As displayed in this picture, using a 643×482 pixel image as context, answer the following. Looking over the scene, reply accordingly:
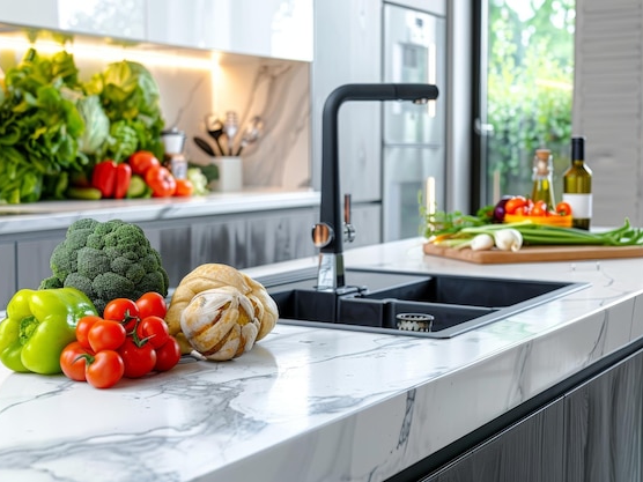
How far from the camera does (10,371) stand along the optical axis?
1.22m

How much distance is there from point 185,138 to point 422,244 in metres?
2.24

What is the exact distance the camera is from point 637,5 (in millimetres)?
5182

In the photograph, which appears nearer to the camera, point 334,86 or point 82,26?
point 82,26

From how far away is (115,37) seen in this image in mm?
3795

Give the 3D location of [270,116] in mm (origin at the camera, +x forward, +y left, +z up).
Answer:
(4951, 250, 606)

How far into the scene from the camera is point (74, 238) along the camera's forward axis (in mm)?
1333

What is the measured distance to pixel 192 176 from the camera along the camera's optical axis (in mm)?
4527

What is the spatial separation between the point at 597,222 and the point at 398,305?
12.0 ft

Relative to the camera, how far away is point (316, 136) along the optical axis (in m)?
4.85

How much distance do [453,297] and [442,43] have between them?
12.1 ft

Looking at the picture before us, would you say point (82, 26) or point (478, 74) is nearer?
point (82, 26)

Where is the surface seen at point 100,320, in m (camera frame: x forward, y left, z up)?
(1.13, 0.24, -0.09)

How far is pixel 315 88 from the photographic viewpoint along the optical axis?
4.81m

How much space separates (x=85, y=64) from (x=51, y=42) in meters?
0.29

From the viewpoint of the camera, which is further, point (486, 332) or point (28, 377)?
point (486, 332)

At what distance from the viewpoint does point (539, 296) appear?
190 cm

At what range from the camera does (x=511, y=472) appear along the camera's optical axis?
1.41 metres

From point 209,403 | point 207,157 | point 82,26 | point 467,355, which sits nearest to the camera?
point 209,403

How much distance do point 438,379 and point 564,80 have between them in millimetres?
4796

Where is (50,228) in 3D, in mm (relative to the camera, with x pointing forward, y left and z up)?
(3190, 847, 40)

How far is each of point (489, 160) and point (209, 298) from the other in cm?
489

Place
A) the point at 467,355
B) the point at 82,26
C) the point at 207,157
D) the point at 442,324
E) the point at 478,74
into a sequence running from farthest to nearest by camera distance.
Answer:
the point at 478,74 > the point at 207,157 > the point at 82,26 > the point at 442,324 > the point at 467,355
